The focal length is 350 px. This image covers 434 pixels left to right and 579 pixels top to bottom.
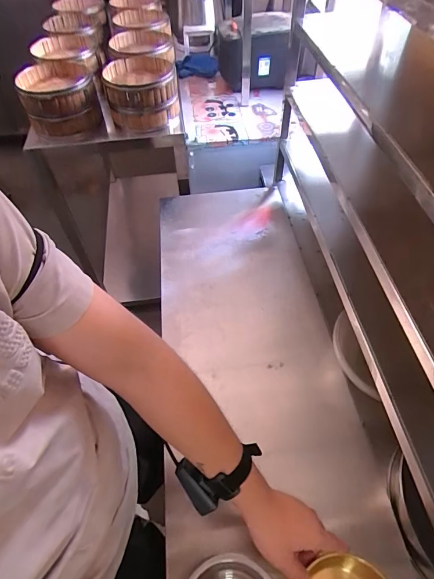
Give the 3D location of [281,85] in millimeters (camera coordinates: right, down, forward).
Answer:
(274, -872, 1491)

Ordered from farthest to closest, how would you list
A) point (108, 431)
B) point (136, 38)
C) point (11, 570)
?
point (136, 38) > point (108, 431) > point (11, 570)

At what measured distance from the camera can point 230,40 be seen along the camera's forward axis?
1.48 meters

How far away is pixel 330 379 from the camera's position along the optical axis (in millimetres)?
769

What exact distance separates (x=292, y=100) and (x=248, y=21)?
503mm

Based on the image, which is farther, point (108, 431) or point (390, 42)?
point (390, 42)

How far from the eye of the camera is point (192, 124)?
1.40 meters

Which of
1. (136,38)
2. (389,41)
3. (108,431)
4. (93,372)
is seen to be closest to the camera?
(93,372)

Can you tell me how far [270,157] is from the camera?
1325 mm

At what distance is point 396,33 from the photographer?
0.80m

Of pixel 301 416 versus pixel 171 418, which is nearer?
pixel 171 418

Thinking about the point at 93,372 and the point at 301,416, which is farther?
the point at 301,416

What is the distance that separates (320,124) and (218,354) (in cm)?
94.7

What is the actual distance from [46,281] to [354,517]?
0.76 m

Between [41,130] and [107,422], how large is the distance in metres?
0.97

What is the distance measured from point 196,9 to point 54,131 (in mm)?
1077

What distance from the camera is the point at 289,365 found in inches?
30.98

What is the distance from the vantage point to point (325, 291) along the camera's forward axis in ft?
3.01

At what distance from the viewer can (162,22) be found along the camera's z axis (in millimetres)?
1265

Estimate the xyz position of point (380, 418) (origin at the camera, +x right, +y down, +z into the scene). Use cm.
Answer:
(33.9, 26.5, 72.0)

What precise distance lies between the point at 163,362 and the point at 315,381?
49.5 centimetres

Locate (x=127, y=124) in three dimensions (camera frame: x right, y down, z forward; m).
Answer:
(-0.272, -0.500, 1.057)

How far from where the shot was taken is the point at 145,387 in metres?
0.38
